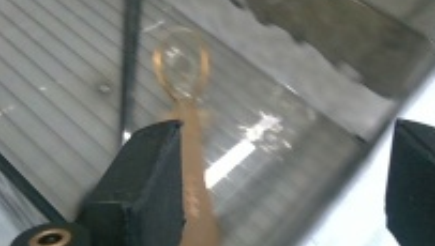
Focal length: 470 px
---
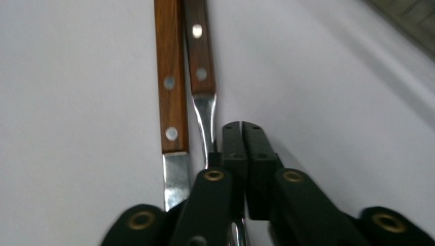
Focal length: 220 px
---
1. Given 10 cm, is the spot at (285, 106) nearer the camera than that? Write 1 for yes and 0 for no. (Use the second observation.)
0
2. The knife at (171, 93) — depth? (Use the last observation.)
11.7 cm
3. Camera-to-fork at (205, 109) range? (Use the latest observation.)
12.1 cm
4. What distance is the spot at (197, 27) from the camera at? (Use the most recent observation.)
12.8 cm
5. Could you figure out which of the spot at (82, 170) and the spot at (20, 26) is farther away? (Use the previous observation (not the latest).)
the spot at (20, 26)
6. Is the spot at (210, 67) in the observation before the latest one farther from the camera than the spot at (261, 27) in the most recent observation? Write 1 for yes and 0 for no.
1
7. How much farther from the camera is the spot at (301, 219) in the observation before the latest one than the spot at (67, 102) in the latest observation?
8.9 cm
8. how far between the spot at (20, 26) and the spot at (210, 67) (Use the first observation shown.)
11.2 cm
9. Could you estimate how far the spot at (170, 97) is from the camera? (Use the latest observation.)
11.7 cm
